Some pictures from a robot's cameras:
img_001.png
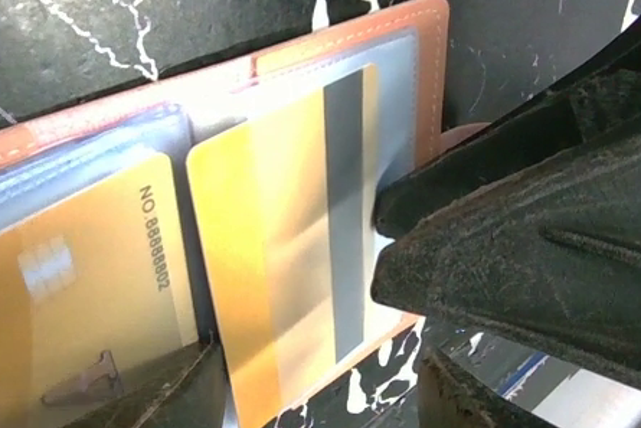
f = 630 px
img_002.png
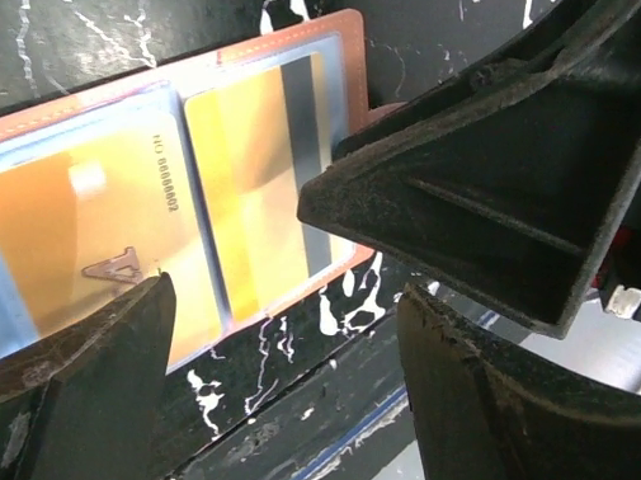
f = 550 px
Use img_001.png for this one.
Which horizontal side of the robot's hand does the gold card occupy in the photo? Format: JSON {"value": "left"}
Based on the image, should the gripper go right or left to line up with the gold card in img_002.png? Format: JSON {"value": "left"}
